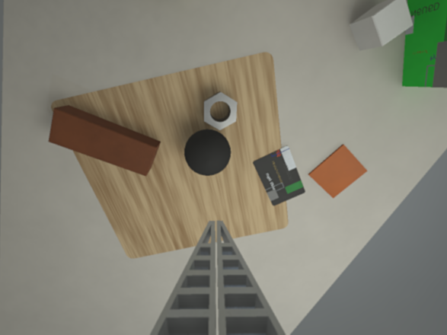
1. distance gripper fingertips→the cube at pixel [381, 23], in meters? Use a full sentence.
The gap from the gripper tips to the cube at pixel [381, 23] is around 0.250 m.
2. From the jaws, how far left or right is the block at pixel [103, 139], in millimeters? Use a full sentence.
Relative to the jaws, the side-to-side position of the block at pixel [103, 139] is 131 mm to the left.
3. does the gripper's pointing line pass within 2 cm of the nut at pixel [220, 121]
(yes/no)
No
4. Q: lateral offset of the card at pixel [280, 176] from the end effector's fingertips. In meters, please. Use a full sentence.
With respect to the gripper tips, the lateral displacement of the card at pixel [280, 176] is 0.096 m to the right.
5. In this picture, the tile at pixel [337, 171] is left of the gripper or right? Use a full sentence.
To grasp the tile at pixel [337, 171], the jaws have to slide right.
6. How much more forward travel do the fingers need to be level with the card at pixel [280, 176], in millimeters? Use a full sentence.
In the gripper's forward direction, the gap from the tips to the card at pixel [280, 176] measures 156 mm.
